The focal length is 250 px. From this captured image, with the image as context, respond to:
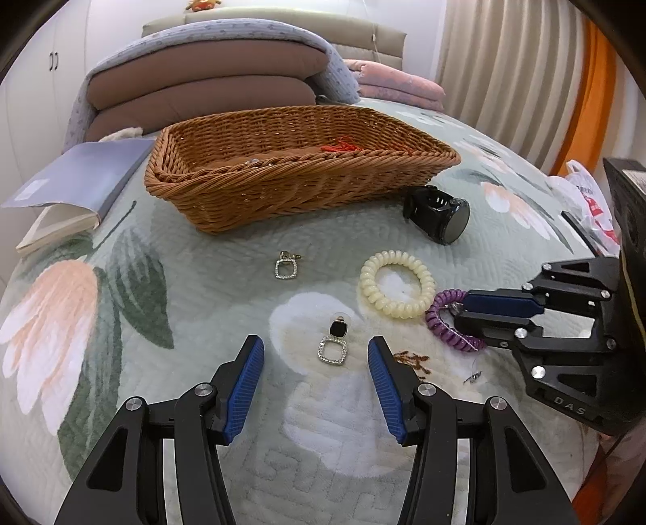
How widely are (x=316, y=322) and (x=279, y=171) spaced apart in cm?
9.0

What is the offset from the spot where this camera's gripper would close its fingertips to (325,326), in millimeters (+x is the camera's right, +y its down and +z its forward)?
(4, -7, 8)

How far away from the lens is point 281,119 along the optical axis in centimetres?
26.5

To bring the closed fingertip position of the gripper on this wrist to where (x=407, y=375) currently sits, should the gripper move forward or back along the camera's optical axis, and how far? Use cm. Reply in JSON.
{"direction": "back", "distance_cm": 4.4}

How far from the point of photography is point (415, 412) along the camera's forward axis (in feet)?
0.228

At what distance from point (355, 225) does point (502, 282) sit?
0.477 feet

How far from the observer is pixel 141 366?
0.107 m

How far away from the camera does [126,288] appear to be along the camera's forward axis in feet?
0.453

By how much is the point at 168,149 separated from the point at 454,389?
0.278 meters

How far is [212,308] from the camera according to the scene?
0.454ft

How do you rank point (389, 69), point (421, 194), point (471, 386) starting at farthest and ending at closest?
1. point (389, 69)
2. point (421, 194)
3. point (471, 386)

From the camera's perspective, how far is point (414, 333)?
0.461 feet

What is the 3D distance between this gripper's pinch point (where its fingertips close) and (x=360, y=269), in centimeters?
6.4

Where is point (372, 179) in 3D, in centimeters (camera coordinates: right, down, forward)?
(4.7, -8.3, 20.0)

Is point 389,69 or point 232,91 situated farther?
point 389,69

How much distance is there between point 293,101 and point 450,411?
26.90 inches

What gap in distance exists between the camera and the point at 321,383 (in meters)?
0.116

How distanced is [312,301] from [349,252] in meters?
0.053

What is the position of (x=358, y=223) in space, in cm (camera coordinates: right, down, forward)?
(3.4, -4.4, 20.6)

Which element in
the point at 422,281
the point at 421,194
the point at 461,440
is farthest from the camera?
the point at 421,194

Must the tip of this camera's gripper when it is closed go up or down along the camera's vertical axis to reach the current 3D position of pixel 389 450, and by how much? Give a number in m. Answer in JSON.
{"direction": "down", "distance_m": 0.048}

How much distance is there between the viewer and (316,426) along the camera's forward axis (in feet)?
0.332

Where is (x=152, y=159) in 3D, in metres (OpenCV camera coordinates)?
(-0.124, -0.088, 0.141)

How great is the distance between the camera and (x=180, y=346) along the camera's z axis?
0.120m

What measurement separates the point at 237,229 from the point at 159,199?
11.5 cm

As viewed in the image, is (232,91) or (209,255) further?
(232,91)

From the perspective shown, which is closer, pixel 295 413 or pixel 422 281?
pixel 295 413
